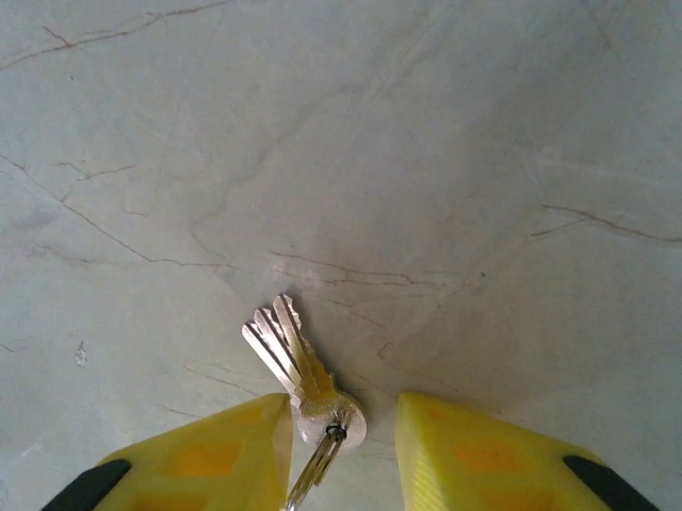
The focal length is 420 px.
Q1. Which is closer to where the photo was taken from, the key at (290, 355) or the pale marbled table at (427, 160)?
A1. the pale marbled table

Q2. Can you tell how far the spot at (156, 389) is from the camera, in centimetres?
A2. 12.5 cm

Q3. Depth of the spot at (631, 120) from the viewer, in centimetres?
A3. 5.9 cm

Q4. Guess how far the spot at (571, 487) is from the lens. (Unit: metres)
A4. 0.056 m

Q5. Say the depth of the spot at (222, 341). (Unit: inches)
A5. 4.2 in

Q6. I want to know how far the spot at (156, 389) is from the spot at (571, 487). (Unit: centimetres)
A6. 11.0 cm

